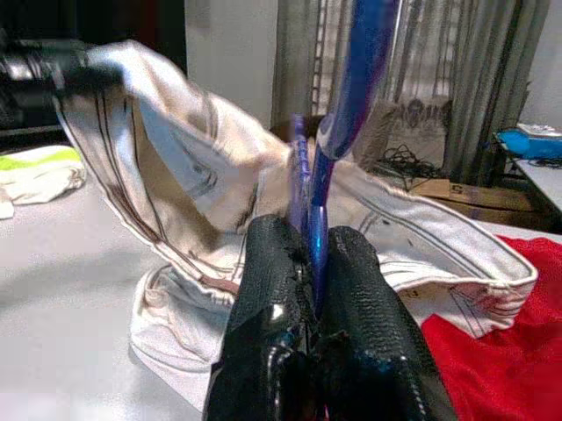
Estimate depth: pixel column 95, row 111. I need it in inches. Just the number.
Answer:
11.0
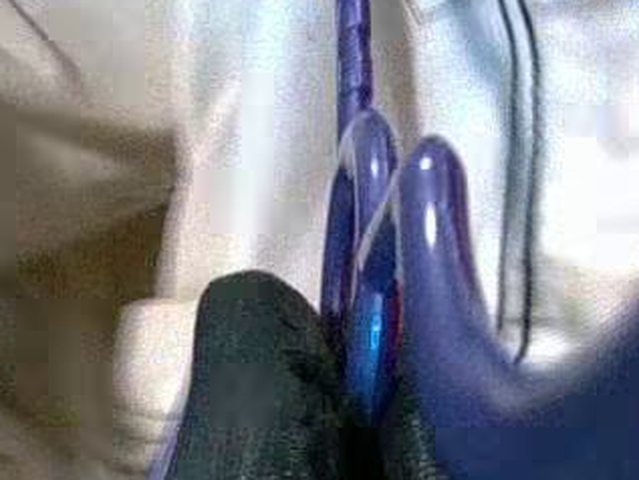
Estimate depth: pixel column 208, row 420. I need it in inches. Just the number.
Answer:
2.6
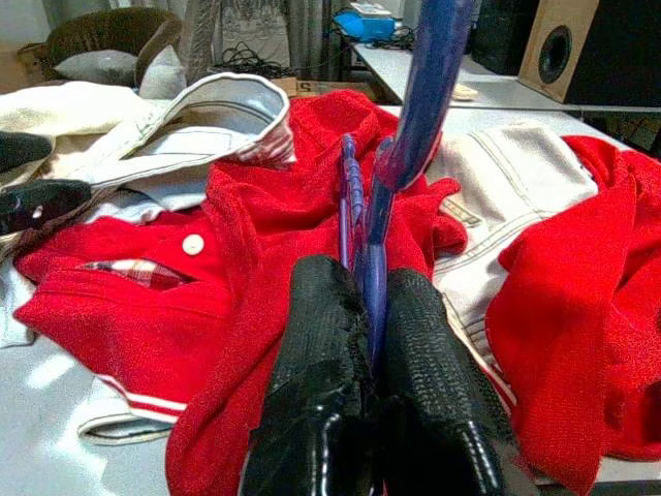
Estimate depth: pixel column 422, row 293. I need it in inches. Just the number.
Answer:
3.1
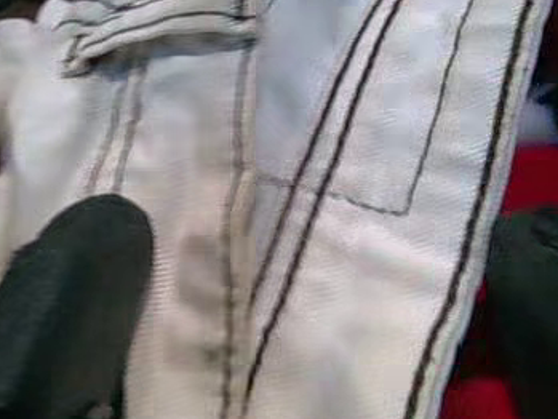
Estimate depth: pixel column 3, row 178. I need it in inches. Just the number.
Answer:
5.5
